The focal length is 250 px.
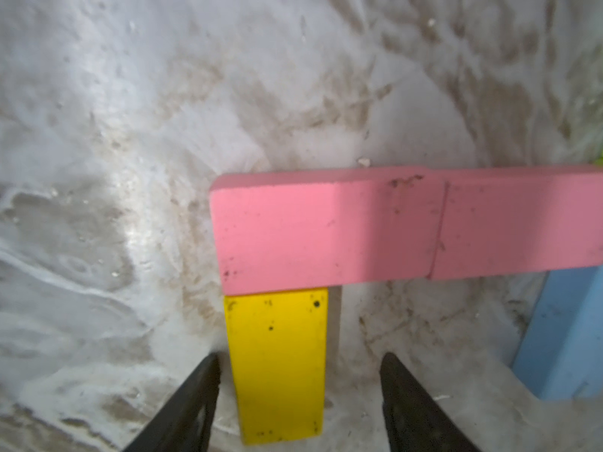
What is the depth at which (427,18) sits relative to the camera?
0.215ft

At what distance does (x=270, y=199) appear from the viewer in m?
0.06

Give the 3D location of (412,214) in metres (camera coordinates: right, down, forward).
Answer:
(0.030, -0.003, 0.068)

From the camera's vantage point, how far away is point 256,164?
0.240 feet

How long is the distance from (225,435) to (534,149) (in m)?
0.16

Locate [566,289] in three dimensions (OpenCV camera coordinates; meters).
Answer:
(0.098, 0.022, 0.094)

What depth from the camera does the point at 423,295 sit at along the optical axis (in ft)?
0.32

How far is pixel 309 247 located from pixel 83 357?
8.9 centimetres

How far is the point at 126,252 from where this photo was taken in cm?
7.7

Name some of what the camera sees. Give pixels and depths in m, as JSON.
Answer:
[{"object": "yellow block", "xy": [277, 364], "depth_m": 0.080}, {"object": "pink stem", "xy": [413, 226], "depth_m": 0.069}]

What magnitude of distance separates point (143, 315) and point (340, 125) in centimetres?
8.5

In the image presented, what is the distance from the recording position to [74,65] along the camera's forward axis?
6.0 centimetres

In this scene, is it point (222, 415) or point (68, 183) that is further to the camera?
point (222, 415)

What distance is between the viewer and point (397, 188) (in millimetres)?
65

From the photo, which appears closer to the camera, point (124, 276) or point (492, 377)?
point (124, 276)

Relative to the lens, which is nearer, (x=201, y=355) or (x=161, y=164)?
(x=161, y=164)

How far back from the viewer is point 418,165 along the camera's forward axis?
3.07 inches

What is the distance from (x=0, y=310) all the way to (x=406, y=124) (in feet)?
0.44
